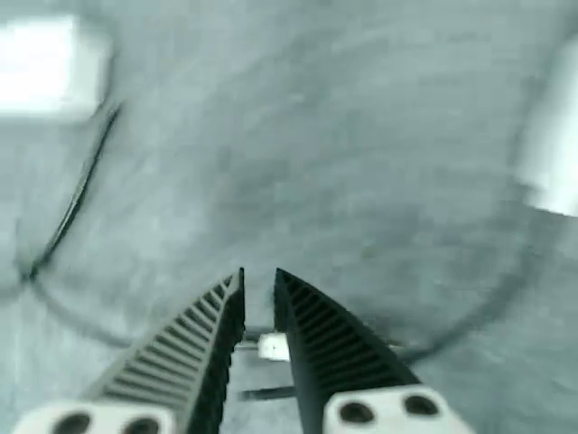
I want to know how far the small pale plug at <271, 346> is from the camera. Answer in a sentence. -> It's roughly 152 mm from the lens.
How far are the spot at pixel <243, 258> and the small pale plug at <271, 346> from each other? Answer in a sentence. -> My estimate is 34 mm.
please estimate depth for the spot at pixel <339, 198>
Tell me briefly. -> Somewhere near 147 mm.
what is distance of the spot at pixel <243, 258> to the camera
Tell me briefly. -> Close to 156 mm.
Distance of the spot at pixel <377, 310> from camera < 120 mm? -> No
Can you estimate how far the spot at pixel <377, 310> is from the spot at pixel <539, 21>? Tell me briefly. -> Approximately 108 mm.
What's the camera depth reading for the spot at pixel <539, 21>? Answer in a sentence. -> The spot at pixel <539, 21> sits about 129 mm away.
